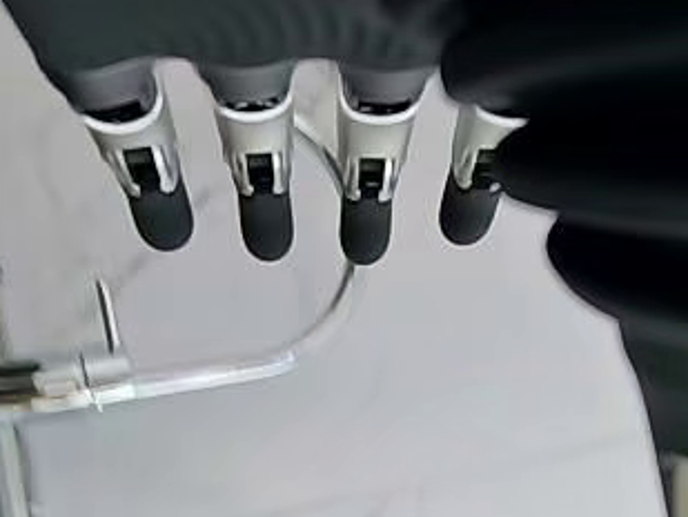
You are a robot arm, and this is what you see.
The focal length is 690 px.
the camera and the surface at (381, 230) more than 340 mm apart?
no
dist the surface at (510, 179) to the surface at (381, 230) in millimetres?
It comes to 100 mm.
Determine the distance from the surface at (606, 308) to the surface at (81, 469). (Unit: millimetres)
That's roughly 602 mm.
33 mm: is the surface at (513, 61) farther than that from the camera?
yes
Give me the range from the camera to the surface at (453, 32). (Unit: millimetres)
About 72 mm.
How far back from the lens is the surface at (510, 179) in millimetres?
Somewhere near 74 mm.
